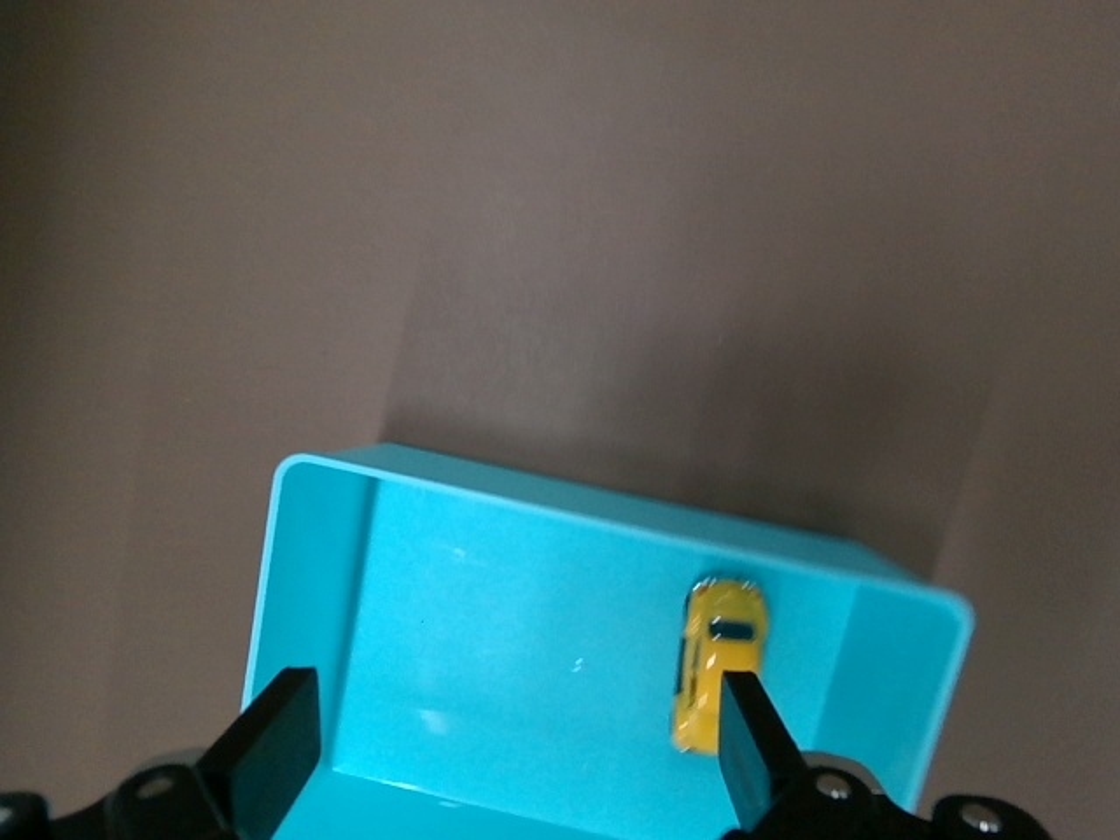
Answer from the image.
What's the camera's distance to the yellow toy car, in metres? 0.376 metres
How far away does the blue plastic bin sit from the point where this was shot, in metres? 0.419 metres
